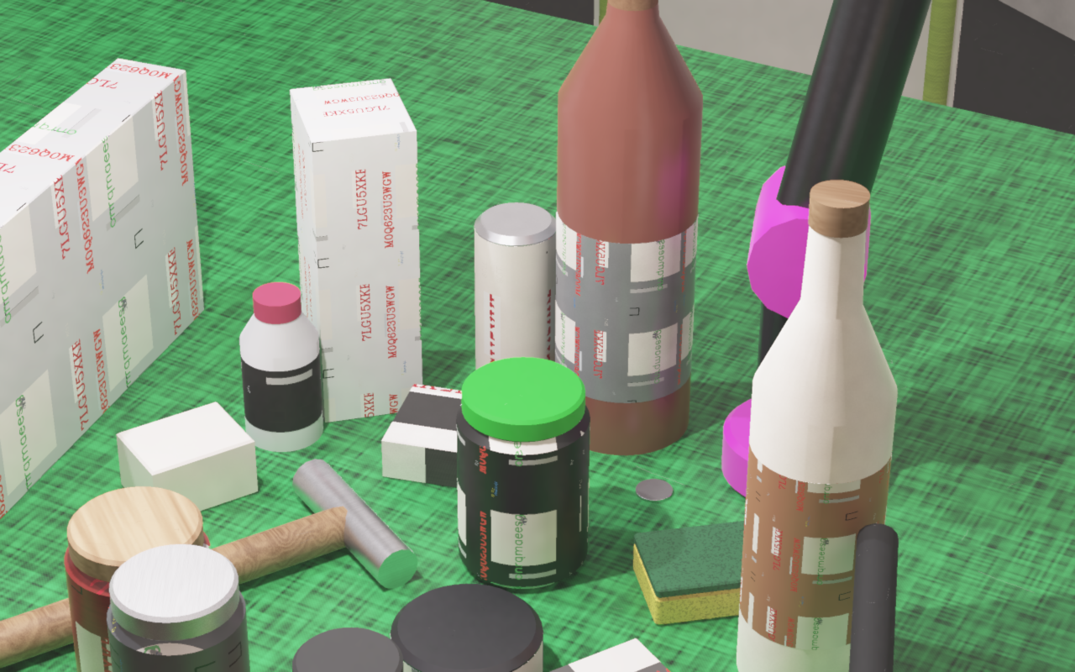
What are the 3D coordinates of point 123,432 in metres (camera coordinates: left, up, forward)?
(0.256, -0.059, 1.516)

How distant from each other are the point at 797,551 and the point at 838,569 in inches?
1.00

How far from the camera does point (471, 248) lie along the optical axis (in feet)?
5.897

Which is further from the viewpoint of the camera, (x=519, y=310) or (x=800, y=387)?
(x=519, y=310)

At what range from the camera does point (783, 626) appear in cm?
133.4

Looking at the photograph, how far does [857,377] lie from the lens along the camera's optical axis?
1260 mm

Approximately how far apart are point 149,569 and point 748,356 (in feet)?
1.863

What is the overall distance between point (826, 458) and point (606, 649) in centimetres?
17.9

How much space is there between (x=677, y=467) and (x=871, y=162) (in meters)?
0.256

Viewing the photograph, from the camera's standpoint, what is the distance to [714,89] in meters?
2.028

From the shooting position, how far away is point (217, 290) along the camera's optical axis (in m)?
1.744

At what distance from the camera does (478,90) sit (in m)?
2.024

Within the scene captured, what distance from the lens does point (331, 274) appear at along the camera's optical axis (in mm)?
1542

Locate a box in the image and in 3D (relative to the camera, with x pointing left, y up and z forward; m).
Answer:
[359,243], at (0.112, 0.058, 1.535)

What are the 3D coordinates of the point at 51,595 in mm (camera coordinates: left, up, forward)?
(285, -152, 1441)

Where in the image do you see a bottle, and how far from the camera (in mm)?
[815,454], 1271 mm

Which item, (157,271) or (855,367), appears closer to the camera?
(855,367)

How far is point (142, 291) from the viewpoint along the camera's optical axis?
5.331 feet

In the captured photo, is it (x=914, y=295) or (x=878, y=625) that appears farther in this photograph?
(x=914, y=295)
